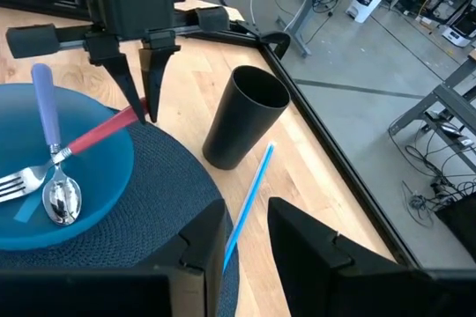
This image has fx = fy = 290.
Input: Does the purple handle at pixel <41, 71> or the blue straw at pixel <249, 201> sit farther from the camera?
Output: Out of the purple handle at pixel <41, 71> and the blue straw at pixel <249, 201>, the one further from the camera is the blue straw.
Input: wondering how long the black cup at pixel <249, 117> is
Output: From one end to the other, the black cup at pixel <249, 117> is roughly 0.142 m.
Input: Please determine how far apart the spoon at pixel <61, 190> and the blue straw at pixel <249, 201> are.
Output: As the crow flies, the spoon at pixel <61, 190> to the blue straw at pixel <249, 201> is 0.223 m.
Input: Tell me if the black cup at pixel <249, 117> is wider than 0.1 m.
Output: no
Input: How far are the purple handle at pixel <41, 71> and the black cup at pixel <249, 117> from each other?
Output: A string stretched from the purple handle at pixel <41, 71> to the black cup at pixel <249, 117> would measure 0.208 m.
